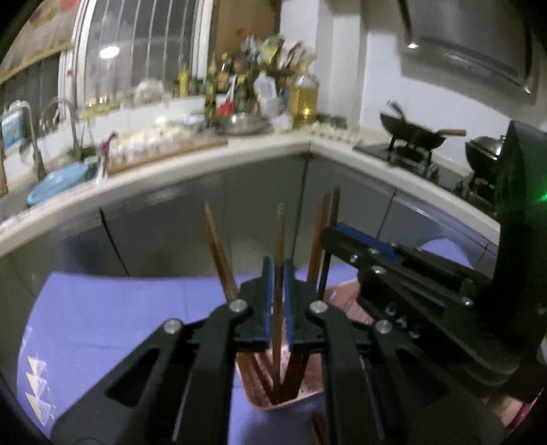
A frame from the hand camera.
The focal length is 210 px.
- For this image, determine the depth of point (139,236). Give it in inches. Number only.
= 19.1
- Determine whether the blue cloth near (120,318) is located at a distance greater than 4 inches from the camera. Yes or no?
= Yes.
- Camera distance of point (424,177) (inches)? Number only.
= 22.1
- Who's farther from the camera here, point (114,171) or point (422,187)?
= point (422,187)
